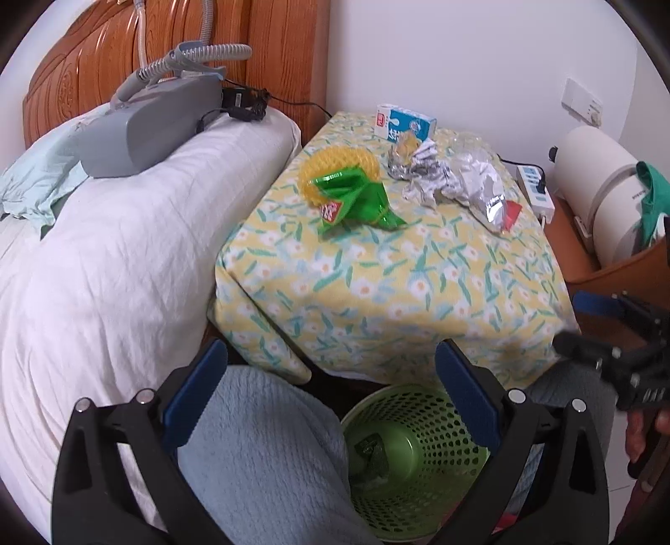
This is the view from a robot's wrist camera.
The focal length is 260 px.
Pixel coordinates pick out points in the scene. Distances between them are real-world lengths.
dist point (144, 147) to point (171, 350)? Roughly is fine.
~10 inches

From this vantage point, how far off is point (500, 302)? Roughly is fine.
~8 inches

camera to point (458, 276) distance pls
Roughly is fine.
~9 inches

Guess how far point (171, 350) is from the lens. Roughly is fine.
~7 inches

